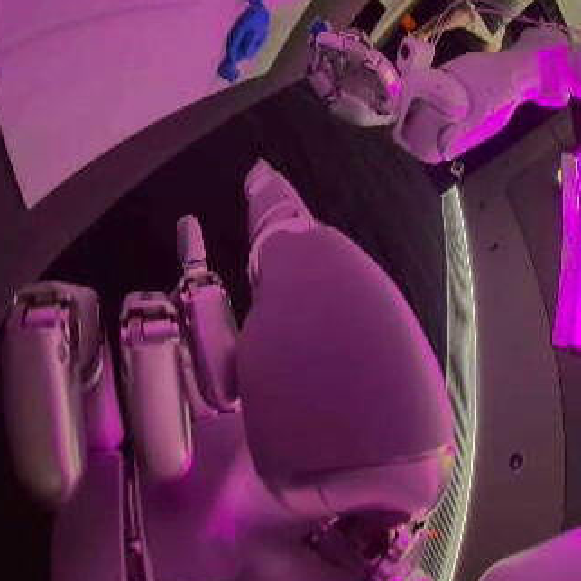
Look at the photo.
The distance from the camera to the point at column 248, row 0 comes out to 163 mm.
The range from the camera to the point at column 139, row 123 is 176 mm.
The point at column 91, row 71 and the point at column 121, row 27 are 29 mm apart.
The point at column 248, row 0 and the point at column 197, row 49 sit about 64 mm from each other.
